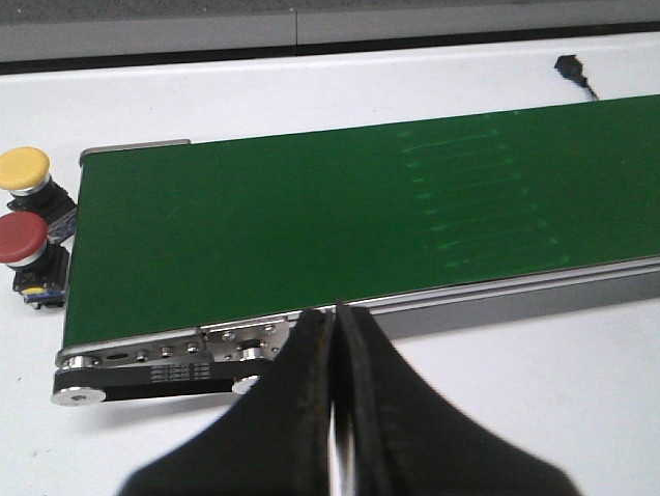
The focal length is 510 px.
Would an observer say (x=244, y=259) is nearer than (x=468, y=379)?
Yes

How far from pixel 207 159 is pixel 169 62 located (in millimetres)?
221

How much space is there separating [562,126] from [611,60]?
0.229 metres

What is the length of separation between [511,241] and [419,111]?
0.210 m

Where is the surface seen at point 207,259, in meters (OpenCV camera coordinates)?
(-0.079, 0.008, 0.327)

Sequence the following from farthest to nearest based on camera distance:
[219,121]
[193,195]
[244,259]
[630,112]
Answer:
[219,121], [630,112], [193,195], [244,259]

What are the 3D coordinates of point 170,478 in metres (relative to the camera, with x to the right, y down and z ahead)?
(-0.018, 0.026, 0.059)

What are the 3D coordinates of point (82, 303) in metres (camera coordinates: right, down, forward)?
(-0.147, 0.033, 0.307)

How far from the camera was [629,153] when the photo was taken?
1.273 ft

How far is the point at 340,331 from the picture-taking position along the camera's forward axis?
11.2 centimetres

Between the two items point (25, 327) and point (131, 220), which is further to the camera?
point (25, 327)

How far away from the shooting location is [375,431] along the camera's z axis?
0.234 feet

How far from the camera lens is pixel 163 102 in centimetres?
49.8

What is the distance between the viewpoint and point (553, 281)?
344 millimetres

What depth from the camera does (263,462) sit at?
2.47 inches

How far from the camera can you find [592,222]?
13.88 inches

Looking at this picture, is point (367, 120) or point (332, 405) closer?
point (332, 405)

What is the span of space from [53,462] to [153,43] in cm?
39.0

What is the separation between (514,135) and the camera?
39.6cm

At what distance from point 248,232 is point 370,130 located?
0.431 ft

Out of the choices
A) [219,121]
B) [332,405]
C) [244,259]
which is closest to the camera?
[332,405]

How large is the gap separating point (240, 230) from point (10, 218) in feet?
0.481

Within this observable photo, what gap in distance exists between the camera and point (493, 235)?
345mm
